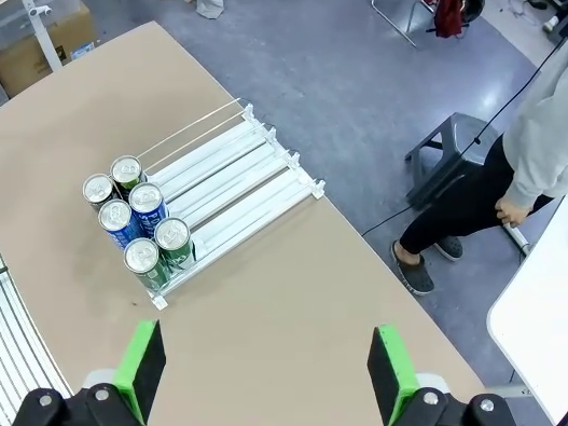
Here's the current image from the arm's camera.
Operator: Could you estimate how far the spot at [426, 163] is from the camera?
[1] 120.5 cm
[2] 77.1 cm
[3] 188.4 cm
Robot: [3] 188.4 cm
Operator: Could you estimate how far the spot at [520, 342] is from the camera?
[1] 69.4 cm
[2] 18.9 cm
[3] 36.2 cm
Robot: [1] 69.4 cm
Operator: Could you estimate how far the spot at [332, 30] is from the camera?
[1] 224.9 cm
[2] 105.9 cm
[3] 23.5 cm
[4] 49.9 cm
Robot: [1] 224.9 cm
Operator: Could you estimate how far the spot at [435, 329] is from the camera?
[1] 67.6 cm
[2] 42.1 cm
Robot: [1] 67.6 cm
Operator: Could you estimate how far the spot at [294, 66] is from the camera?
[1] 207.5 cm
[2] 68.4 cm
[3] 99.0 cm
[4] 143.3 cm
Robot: [1] 207.5 cm
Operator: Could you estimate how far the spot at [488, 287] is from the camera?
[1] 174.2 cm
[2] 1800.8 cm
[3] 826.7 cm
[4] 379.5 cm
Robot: [1] 174.2 cm
